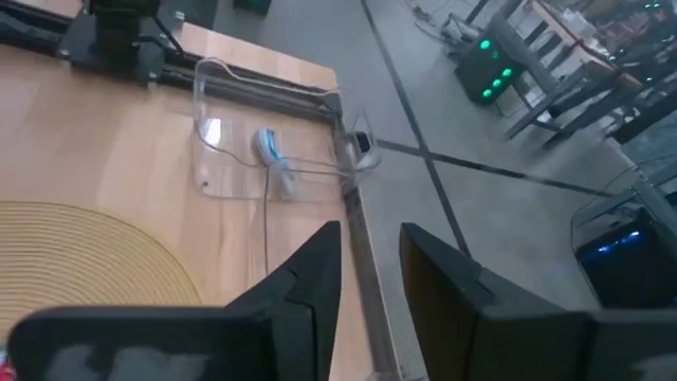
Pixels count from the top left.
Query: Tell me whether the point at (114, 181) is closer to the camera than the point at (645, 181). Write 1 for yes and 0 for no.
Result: 1
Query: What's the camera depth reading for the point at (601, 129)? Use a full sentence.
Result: Seen from the camera, the point at (601, 129) lies at a depth of 3.72m.
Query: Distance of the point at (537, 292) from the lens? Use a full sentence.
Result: The z-distance from the camera to the point at (537, 292) is 2.01m.
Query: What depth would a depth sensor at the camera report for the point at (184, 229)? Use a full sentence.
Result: The distance from the camera to the point at (184, 229) is 0.41m.
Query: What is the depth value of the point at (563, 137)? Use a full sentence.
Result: As far as I can tell, the point at (563, 137) is 3.48m from the camera.
